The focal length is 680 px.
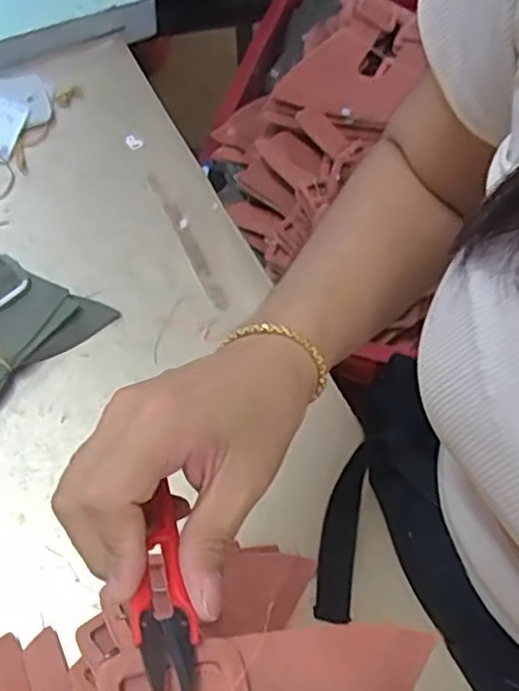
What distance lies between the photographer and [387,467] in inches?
17.59

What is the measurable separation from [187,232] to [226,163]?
0.29 m

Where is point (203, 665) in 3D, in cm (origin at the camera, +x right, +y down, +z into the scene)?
(-1.9, 11.4, 23.0)

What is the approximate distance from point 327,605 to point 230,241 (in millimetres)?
295

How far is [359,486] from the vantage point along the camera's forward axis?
453 mm

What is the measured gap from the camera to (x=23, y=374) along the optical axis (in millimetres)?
489

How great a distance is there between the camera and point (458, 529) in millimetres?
387

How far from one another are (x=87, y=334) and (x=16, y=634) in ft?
0.73

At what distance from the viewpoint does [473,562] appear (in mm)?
381

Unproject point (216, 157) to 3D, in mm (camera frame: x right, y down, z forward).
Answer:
(-53, -215, 834)

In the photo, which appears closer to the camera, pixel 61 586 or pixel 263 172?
pixel 61 586

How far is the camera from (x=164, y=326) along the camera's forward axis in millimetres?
527

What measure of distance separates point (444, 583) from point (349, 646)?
187 millimetres

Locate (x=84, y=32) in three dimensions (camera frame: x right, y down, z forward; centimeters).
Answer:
(-16.7, -29.1, 67.6)

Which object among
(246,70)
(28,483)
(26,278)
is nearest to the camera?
(28,483)

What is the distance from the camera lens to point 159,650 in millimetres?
223

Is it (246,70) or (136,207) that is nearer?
(136,207)

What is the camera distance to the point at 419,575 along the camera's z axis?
42.9cm

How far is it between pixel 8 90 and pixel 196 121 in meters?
1.15

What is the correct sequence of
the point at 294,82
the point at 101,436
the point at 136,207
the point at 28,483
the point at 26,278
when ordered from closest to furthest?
the point at 101,436 < the point at 28,483 < the point at 26,278 < the point at 136,207 < the point at 294,82

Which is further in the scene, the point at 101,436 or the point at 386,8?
the point at 386,8

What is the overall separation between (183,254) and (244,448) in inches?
12.79

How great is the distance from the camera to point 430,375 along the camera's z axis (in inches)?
12.47
